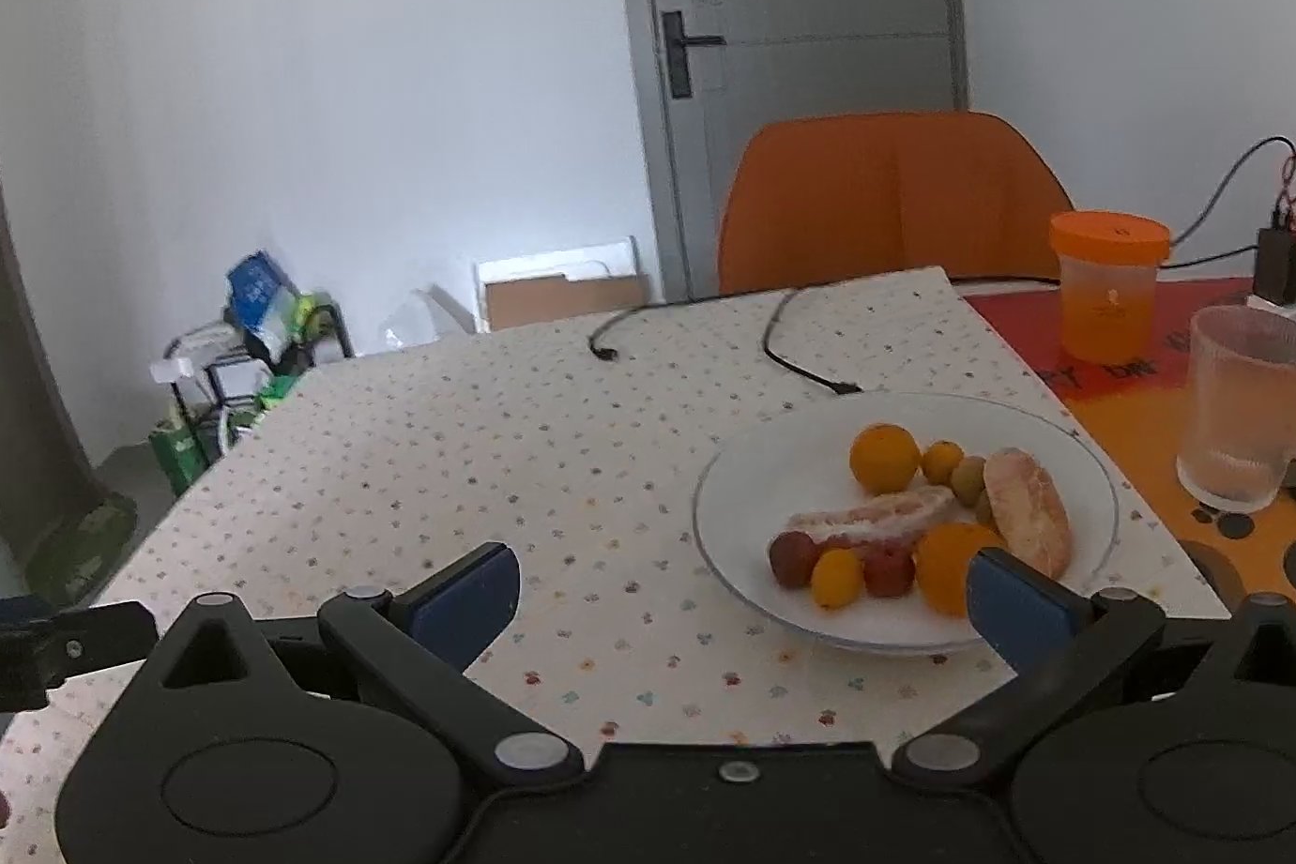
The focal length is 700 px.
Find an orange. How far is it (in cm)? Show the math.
Location: (883, 455)
Edges: (849, 459), (919, 459)
Size in the image = 919 - 849 = 70 px
Real size ≈ 3.9 cm
Distance = focal length * real size / size in the image = 700 * 3.9 / 70 = 39.0 cm
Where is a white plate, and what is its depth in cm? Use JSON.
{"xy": [789, 463], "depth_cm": 39.9}
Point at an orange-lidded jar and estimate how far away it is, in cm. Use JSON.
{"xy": [1112, 255], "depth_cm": 47.3}
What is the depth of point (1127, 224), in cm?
49.9
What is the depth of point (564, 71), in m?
1.71
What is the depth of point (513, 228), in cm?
187.6
